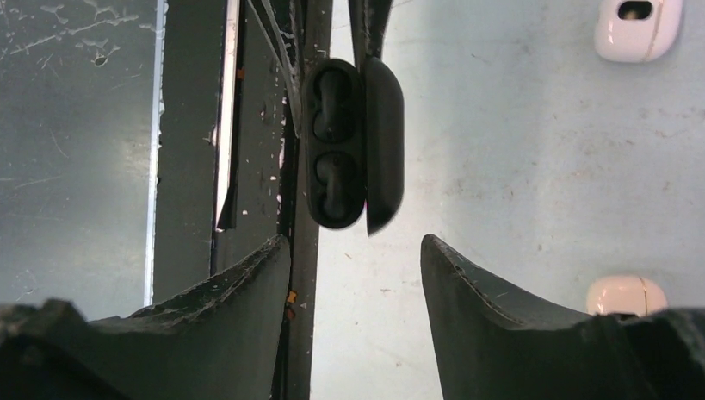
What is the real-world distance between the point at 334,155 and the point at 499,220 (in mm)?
175

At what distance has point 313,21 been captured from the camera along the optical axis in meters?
0.300

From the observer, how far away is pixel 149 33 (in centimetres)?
33.0

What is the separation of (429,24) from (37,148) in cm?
38.7

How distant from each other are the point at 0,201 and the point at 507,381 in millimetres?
494

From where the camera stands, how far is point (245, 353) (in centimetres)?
9.3

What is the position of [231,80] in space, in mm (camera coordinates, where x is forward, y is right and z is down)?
(313, -103, -101)

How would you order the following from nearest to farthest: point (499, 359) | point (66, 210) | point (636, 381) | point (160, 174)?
point (636, 381), point (499, 359), point (160, 174), point (66, 210)

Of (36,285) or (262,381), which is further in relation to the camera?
(36,285)

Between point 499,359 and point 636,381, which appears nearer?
point 636,381

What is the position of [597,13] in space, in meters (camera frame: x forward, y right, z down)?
(0.253, 0.171, -0.130)

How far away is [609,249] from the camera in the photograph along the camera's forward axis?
25.4 centimetres

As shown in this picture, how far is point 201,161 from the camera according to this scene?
31.9cm

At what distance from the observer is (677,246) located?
0.245 m

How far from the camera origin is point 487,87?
27.1cm

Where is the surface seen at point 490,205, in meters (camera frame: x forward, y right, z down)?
(0.272, 0.101, 0.004)

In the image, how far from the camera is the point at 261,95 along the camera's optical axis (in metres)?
0.309

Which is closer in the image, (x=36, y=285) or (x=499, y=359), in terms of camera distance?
(x=499, y=359)

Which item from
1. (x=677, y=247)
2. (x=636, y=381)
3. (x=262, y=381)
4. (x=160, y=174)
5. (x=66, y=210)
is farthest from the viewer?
(x=66, y=210)

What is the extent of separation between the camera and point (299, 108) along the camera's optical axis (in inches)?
5.97

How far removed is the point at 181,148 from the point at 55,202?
15.1 centimetres

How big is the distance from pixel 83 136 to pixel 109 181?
0.053 meters

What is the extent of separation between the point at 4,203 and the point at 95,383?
0.458 meters
